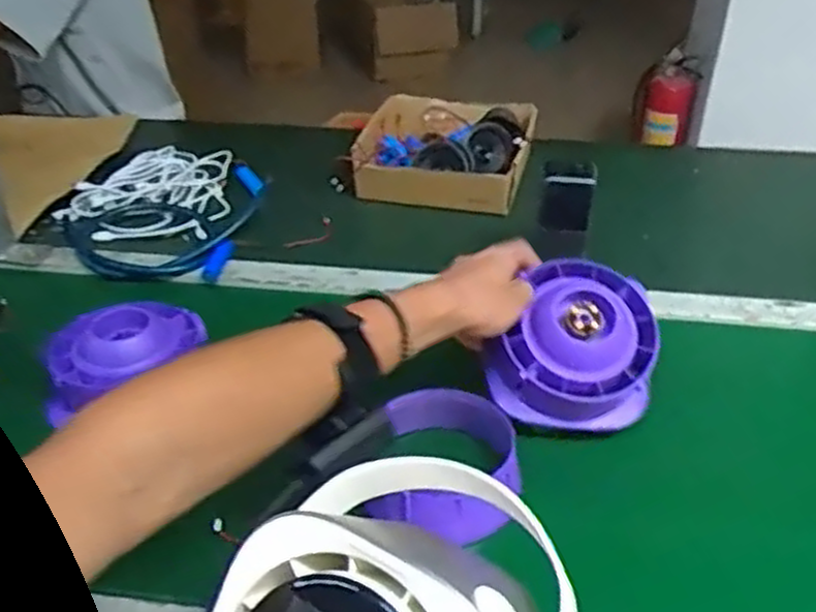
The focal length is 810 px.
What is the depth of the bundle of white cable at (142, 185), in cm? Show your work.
Opposite edges: (51, 214), (231, 211)
Real size ≈ 21.4 cm
Size in the image = √((231 - 51)² + (214 - 211)²) = 180 px
Depth = focal length · real size / size in the image = 810 · 21.4 / 180 = 96.3 cm
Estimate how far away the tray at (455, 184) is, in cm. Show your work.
Opposite edges: (351, 146), (528, 158)
Real size ≈ 22.7 cm
Size in the image = √((528 - 351)² + (158 - 146)²) = 177 px
Depth = focal length · real size / size in the image = 810 · 22.7 / 177 = 103.9 cm
